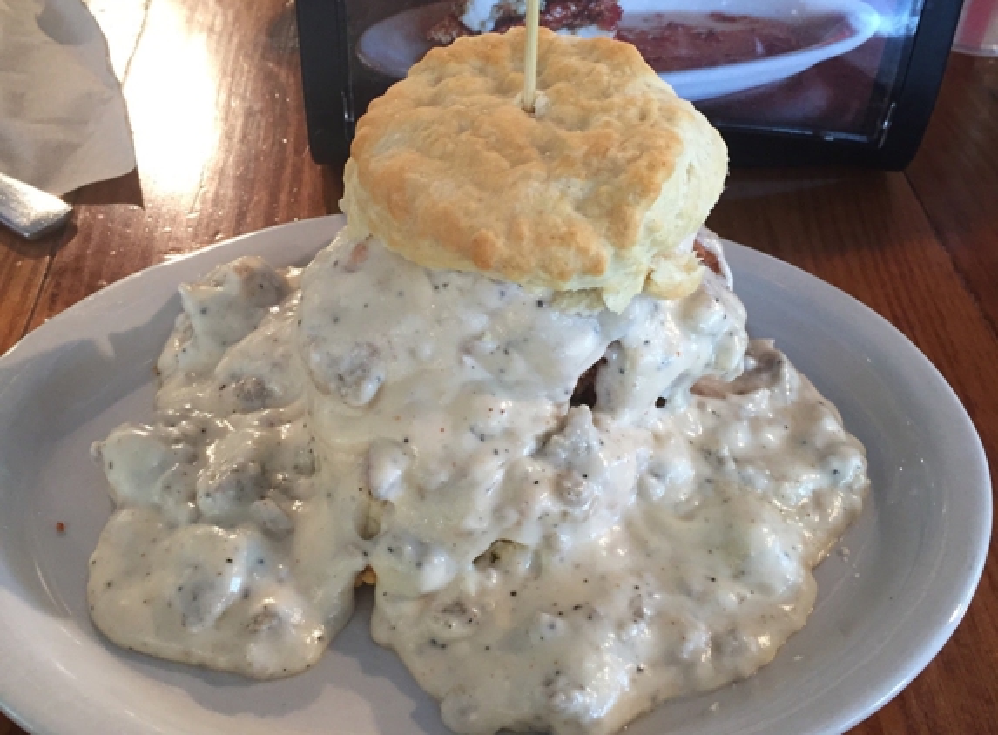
How far does the camera sit from the white gravy at x=474, y=488? No need to be exact.
=> Maybe 35 cm.
what is distance of the biscuit at x=537, y=168 to the camera
No need to be exact.
=> I'd say 34 cm.
What distance is there between the biscuit at x=537, y=168 and the spot at pixel x=505, y=500? No need to be exact.
=> They're about 9 cm apart.
In this picture, how far from the camera is the spot at pixel x=530, y=488? No need to be exact.
=> I'd say 36 cm.
What's the depth of the spot at pixel x=556, y=492 in this frame? No need to be exact.
=> 36 cm.
Length of the straight line joining the spot at pixel x=556, y=492 and the white gravy at x=474, y=488? No need to be exact.
=> roughly 2 cm
Checking: how far is the spot at pixel x=168, y=445 from the spot at pixel x=530, y=488? No need to be exact.
=> ~11 cm
